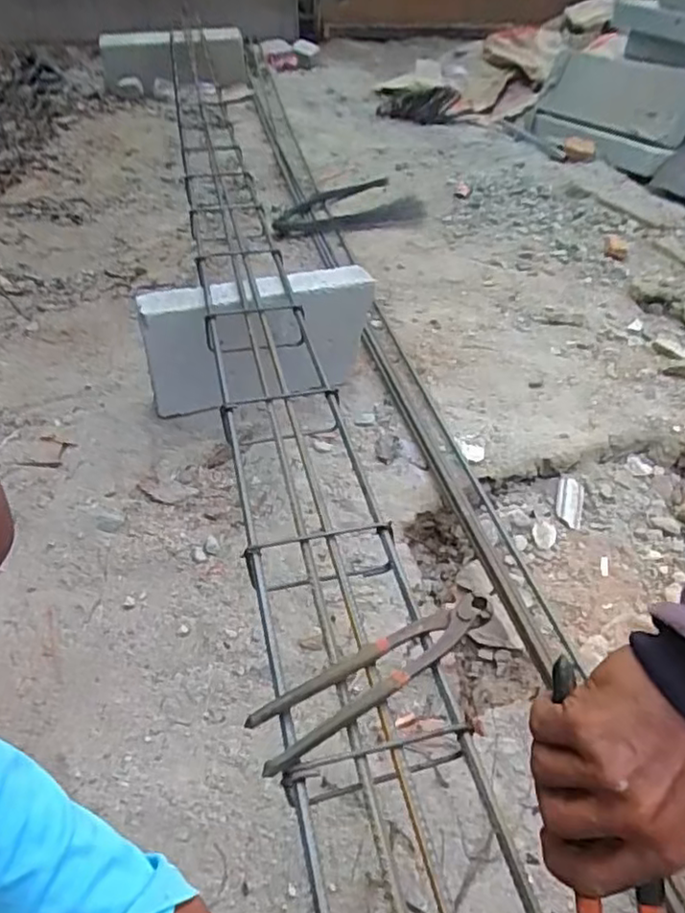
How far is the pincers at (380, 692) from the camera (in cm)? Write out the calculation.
Edges: (249, 728), (472, 595)
Real size ≈ 20.8 cm
Size in pixels = √((472 - 249)² + (728 - 595)²) = 260 px
Focal length ≈ 650 px
Distance = focal length · real size / size in pixels = 650 · 20.8 / 260 = 52.0 cm
